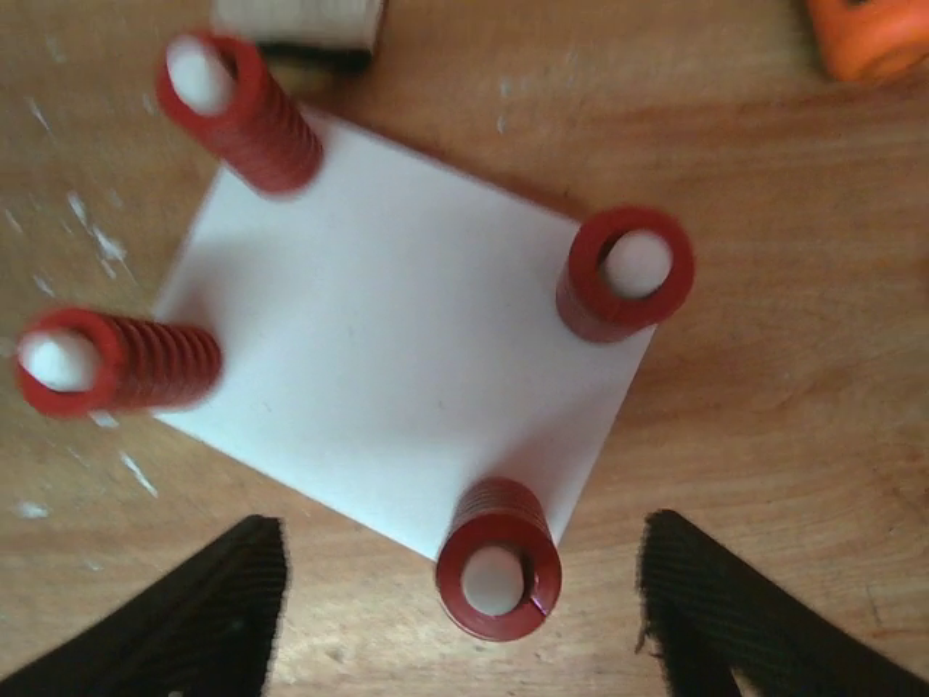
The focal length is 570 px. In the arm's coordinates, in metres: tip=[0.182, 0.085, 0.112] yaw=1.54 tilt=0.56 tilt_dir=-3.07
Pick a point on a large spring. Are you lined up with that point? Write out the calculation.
Large spring: pixel (498, 569)
Spot straight below the gripper: (480, 489)
Offset right in the picture: about 0.004 m
Offset up in the picture: about -0.014 m
Picture right, in the arm's axes = (cos(yaw), sin(yaw)) = (cos(1.54), sin(1.54)) = (0.031, 1.000)
Picture up, in the arm's axes = (-sin(yaw), cos(yaw)) = (-1.000, 0.031)
Move = offset right * picture right + offset up * picture up = 0.004 * (0.031, 1.000) + (-0.014) * (-1.000, 0.031) = (0.014, 0.004) m
New position = tip + move = (0.182, 0.085) + (0.014, 0.004) = (0.196, 0.089) m
Distance to move = sqrt(0.014^2 + 0.004^2) = 0.015 m
Lined up (within 0.02 m)? 0.015 < 0.02, so yes
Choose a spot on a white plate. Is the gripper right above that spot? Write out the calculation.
White plate: pixel (391, 362)
Spot straight below the gripper: (480, 489)
Offset right in the picture: about -0.032 m
Offset up in the picture: about 0.036 m
Picture right, in the arm's axes = (cos(yaw), sin(yaw)) = (cos(1.54), sin(1.54)) = (0.031, 1.000)
Picture up, in the arm's axes = (-sin(yaw), cos(yaw)) = (-1.000, 0.031)
Move = offset right * picture right + offset up * picture up = -0.032 * (0.031, 1.000) + 0.036 * (-1.000, 0.031) = (-0.037, -0.031) m
New position = tip + move = (0.182, 0.085) + (-0.037, -0.031) = (0.145, 0.054) m
Distance to move = sqrt((-0.037)^2 + (-0.031)^2) = 0.048 m
Lined up (within 0.02 m)? 0.048 >= 0.02, so no
